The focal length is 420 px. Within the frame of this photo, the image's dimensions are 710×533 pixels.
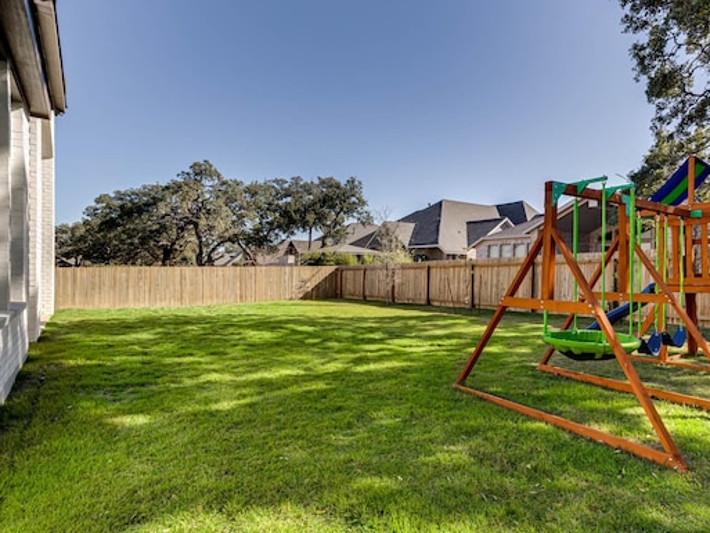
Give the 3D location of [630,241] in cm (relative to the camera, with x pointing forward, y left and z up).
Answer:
(353, -243, 22)

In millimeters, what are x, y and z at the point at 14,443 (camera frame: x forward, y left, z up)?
(2822, 2176, -1137)

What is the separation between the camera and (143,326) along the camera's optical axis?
9.15 metres

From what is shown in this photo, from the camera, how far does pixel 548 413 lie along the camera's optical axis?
3.23 m

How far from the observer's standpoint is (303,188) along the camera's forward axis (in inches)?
1252

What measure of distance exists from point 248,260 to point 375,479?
2965 centimetres

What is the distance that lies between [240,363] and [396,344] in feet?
8.18

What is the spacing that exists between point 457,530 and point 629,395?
2.81 meters

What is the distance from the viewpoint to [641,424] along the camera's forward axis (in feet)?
9.76

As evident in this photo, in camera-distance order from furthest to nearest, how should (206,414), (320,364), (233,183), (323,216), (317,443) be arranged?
(323,216) → (233,183) → (320,364) → (206,414) → (317,443)

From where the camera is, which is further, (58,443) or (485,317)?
(485,317)

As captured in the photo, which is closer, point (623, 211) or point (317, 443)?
point (317, 443)

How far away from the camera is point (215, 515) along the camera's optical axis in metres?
1.96

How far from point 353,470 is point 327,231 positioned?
3064cm

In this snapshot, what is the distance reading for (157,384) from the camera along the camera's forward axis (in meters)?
4.34

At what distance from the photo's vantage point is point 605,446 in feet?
8.60

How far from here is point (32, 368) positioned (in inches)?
193

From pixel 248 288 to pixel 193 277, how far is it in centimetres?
210

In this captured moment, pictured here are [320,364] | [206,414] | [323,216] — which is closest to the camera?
[206,414]

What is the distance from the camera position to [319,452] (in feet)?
8.62

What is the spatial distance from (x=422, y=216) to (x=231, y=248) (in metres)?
13.9

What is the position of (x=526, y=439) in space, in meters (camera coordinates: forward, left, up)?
(2.74, -1.16, -1.16)

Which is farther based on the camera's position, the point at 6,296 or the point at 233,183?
the point at 233,183
